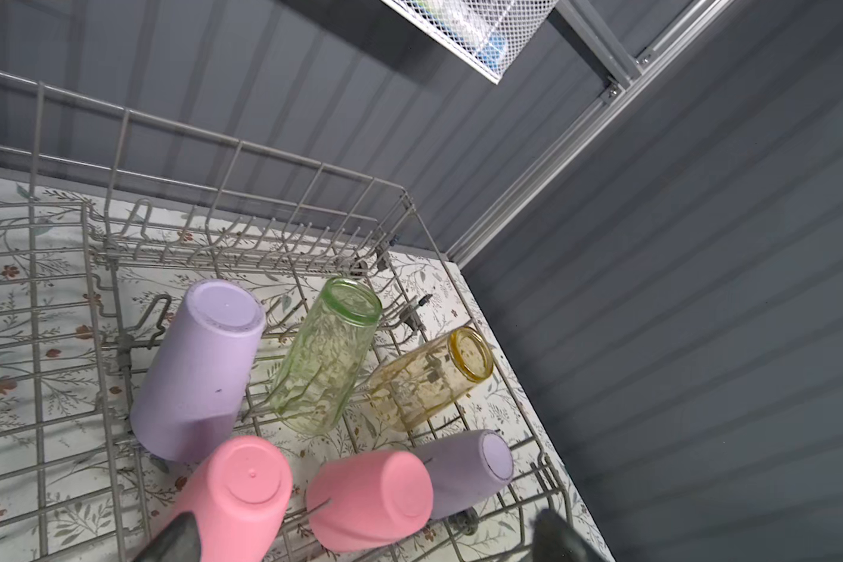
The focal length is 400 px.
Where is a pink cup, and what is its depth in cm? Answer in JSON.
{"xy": [239, 523], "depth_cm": 24.9}
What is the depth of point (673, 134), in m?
0.661
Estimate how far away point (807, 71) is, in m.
0.547
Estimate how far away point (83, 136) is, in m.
0.470
